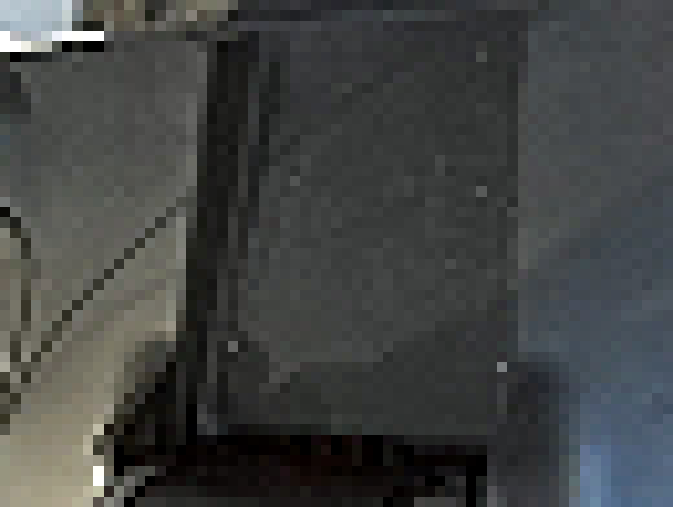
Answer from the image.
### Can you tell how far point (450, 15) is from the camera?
It's roughly 52.1 cm from the lens.

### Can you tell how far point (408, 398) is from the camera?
It's roughly 48.6 cm from the lens.

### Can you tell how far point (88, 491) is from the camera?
It's roughly 54.2 cm from the lens.

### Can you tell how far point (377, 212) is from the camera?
It's roughly 51.6 cm from the lens.

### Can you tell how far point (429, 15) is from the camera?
It's roughly 52.7 cm from the lens.

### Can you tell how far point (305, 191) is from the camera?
It's roughly 54.0 cm from the lens.

